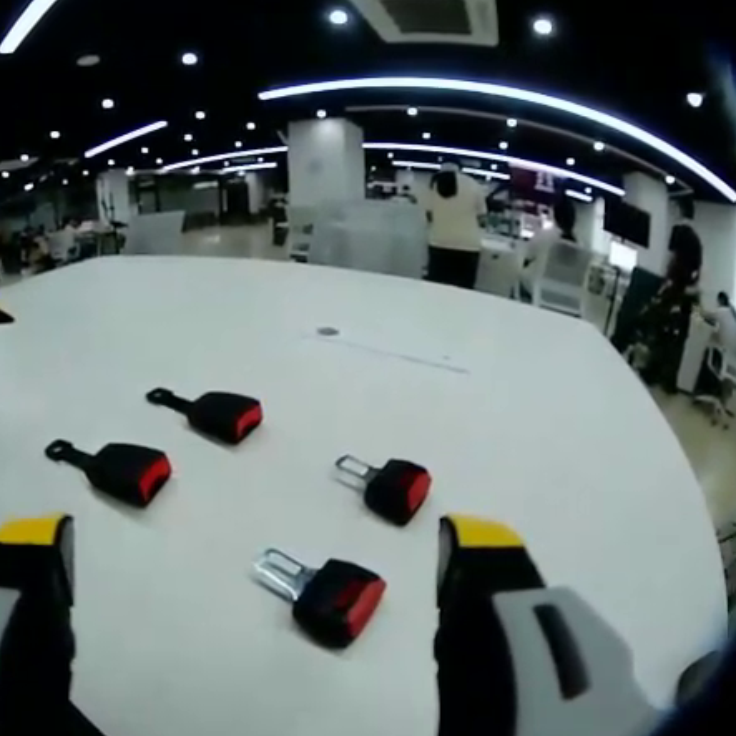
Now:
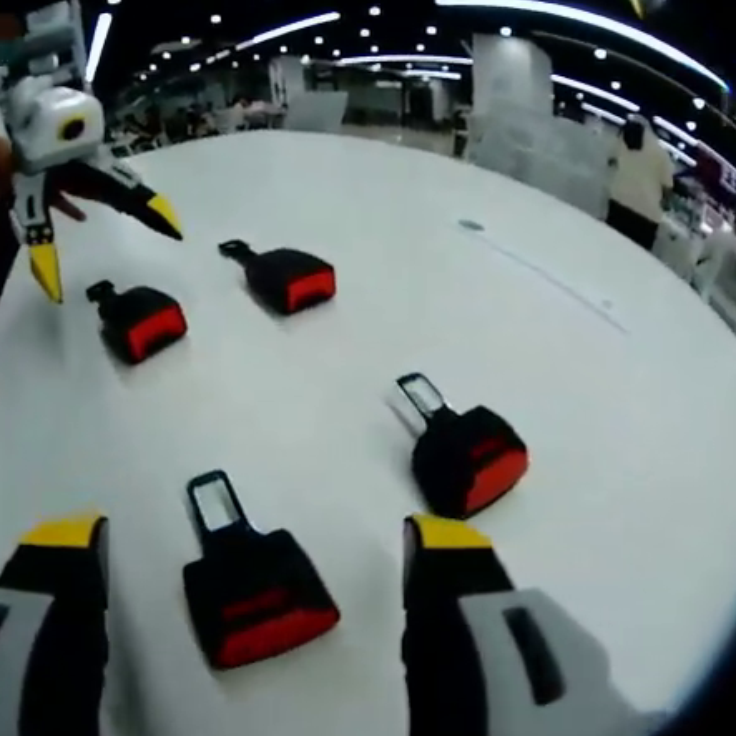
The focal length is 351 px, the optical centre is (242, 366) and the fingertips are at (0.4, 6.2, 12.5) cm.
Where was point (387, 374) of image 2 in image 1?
[326, 462]
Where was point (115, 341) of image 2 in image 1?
[119, 493]
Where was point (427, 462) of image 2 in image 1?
[376, 499]
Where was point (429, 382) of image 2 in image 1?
[354, 459]
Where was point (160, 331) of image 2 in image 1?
[156, 477]
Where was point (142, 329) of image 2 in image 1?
[146, 479]
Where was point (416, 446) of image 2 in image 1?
[364, 493]
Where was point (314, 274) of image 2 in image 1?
[249, 411]
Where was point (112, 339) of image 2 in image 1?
[114, 492]
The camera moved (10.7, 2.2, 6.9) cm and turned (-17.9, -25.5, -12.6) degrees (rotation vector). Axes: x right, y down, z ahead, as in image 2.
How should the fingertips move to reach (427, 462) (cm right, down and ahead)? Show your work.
Match in image 1: (376, 499)
Lens distortion: noticeable, but triangulation still works here
Without the rotation = (376, 499) rotated by (17.9, 25.5, 12.6) degrees = (550, 454)
Disparity in x = 550 - 427 = 123 px
Pixels from centre = 550 - 242 = 308 px
Depth = (focal length × move right - pixels from centre × move ahead) / disparity = (351 × 10.7 - 308 × 6.9) / 123 = (3755.7 - 2125.2) / 123 = 1630.5 / 123 = 13.3 cm
Right of the camera ≈ 8.0 cm
Down from the camera ≈ 4.2 cm
Offset = (right, down, depth) - fingertips = (8.0, 4.2, 13.3) - (0.4, 6.2, 12.5) = (7.6, -2.0, 0.8) cm
Between the fingers? no
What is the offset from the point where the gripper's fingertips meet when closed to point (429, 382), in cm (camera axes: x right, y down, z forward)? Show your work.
Match in image 1: (354, 459)
Lens distortion: too large to triangulate
Depth ≈ 17.7 cm
Right of the camera ≈ 10.5 cm
Down from the camera ≈ 0.9 cm
Offset = (right, down, depth) - fingertips = (10.5, 0.9, 17.7) - (0.4, 6.2, 12.5) = (10.1, -5.3, 5.2) cm
Between the fingers? no
